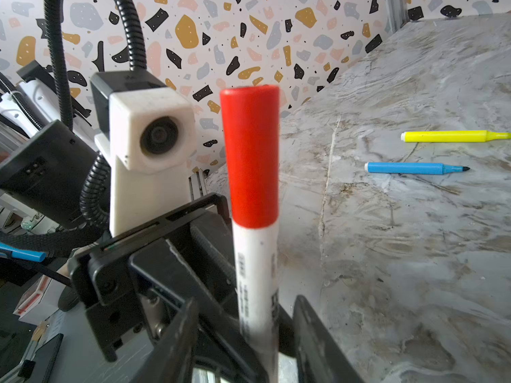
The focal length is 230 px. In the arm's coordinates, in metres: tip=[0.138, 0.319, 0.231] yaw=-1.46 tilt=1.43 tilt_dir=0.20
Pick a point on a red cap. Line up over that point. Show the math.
Red cap: pixel (249, 104)
Going straight down, the gripper lands at: (243, 308)
Gap right in the picture ≈ 0.039 m
Gap up in the picture ≈ 0.009 m
Picture right, in the arm's axes = (cos(yaw), sin(yaw)) = (cos(-1.46), sin(-1.46)) = (0.111, -0.994)
Picture up, in the arm's axes = (-sin(yaw), cos(yaw)) = (0.994, 0.111)
Move = gap right * picture right + gap up * picture up = 0.039 * (0.111, -0.994) + 0.009 * (0.994, 0.111) = (0.013, -0.038) m
Goal = tip + move = (0.138, 0.319) + (0.013, -0.038) = (0.151, 0.281) m
Distance to move = sqrt(0.013^2 + (-0.038)^2) = 0.040 m
Lined up before moving (within 0.02 m)? 0.040 >= 0.02, so no
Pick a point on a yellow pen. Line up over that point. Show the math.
Yellow pen: pixel (423, 135)
Going straight down, the gripper lands at: (243, 308)
Gap right in the picture ≈ 0.210 m
Gap up in the picture ≈ 0.272 m
Picture right, in the arm's axes = (cos(yaw), sin(yaw)) = (cos(-1.46), sin(-1.46)) = (0.111, -0.994)
Picture up, in the arm's axes = (-sin(yaw), cos(yaw)) = (0.994, 0.111)
Move = gap right * picture right + gap up * picture up = 0.210 * (0.111, -0.994) + 0.272 * (0.994, 0.111) = (0.294, -0.179) m
Goal = tip + move = (0.138, 0.319) + (0.294, -0.179) = (0.432, 0.140) m
Distance to move = sqrt(0.294^2 + (-0.179)^2) = 0.344 m
Lined up before moving (within 0.02 m)? 0.344 >= 0.02, so no
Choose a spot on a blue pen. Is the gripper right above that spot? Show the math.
Blue pen: pixel (409, 168)
Going straight down, the gripper lands at: (243, 308)
Gap right in the picture ≈ 0.166 m
Gap up in the picture ≈ 0.226 m
Picture right, in the arm's axes = (cos(yaw), sin(yaw)) = (cos(-1.46), sin(-1.46)) = (0.111, -0.994)
Picture up, in the arm's axes = (-sin(yaw), cos(yaw)) = (0.994, 0.111)
Move = gap right * picture right + gap up * picture up = 0.166 * (0.111, -0.994) + 0.226 * (0.994, 0.111) = (0.243, -0.140) m
Goal = tip + move = (0.138, 0.319) + (0.243, -0.140) = (0.381, 0.179) m
Distance to move = sqrt(0.243^2 + (-0.140)^2) = 0.280 m
Lined up (within 0.02 m)? 0.280 >= 0.02, so no
